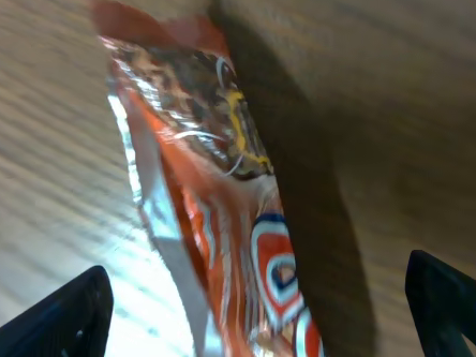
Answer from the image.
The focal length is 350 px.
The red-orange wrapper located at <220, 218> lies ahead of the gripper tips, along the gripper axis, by 1.9 cm.
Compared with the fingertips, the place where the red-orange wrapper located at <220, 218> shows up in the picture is higher.
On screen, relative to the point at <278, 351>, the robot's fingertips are higher.
